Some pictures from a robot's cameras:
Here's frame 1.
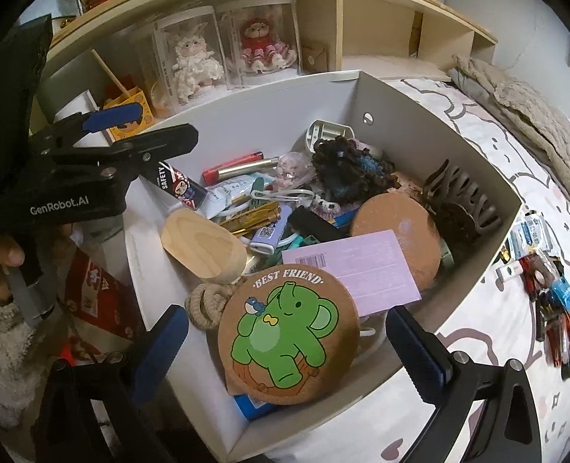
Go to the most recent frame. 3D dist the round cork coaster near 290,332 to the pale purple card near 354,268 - 2.7 inches
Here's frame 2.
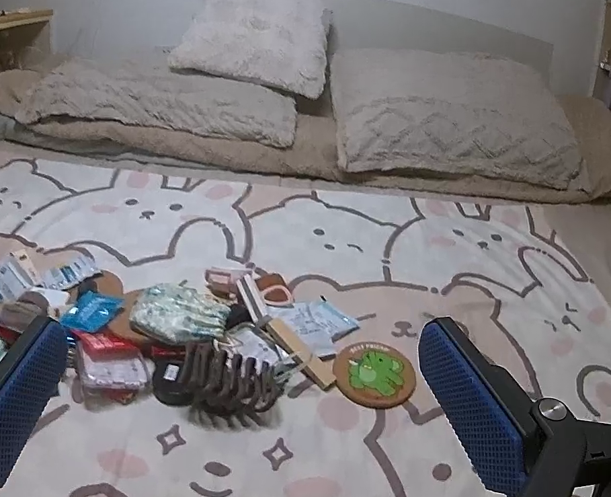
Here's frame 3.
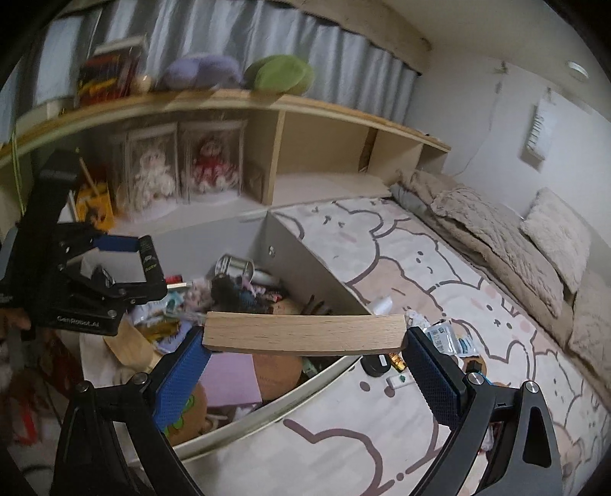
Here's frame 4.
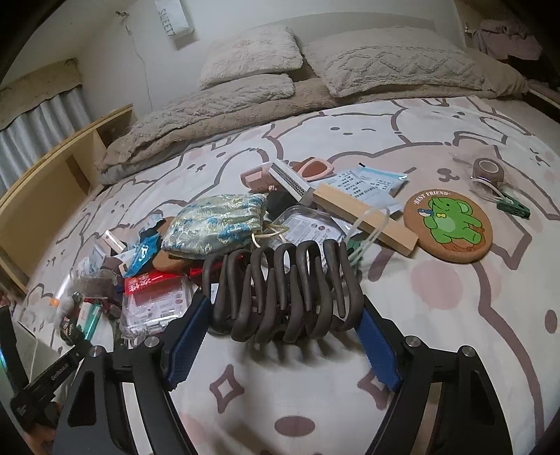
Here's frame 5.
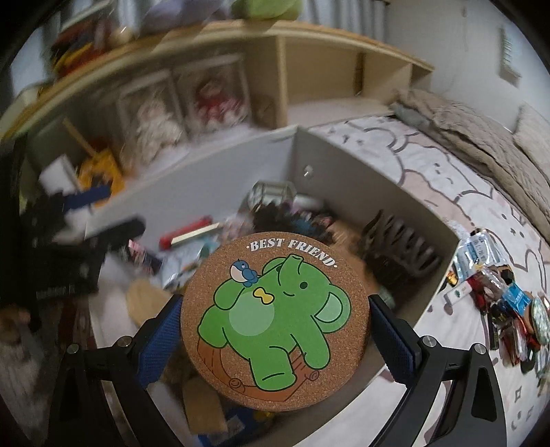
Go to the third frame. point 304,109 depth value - 18.4 inches
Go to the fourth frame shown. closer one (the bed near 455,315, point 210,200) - the bed near 455,315
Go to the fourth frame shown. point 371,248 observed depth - 6.7 inches
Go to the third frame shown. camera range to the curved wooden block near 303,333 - 4.1 inches
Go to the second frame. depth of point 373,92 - 37.3 inches
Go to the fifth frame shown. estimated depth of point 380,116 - 25.0 inches
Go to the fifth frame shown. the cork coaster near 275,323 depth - 3.6 inches
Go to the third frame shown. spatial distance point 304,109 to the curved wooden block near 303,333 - 21.0 inches
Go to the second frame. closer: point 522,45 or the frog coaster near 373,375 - the frog coaster near 373,375
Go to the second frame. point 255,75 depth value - 36.9 inches
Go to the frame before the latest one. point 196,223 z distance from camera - 7.1 inches
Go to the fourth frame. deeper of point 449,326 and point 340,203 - point 340,203
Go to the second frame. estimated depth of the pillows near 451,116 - 35.6 inches
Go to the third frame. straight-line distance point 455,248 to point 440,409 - 32.1 inches
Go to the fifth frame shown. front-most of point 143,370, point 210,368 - point 143,370
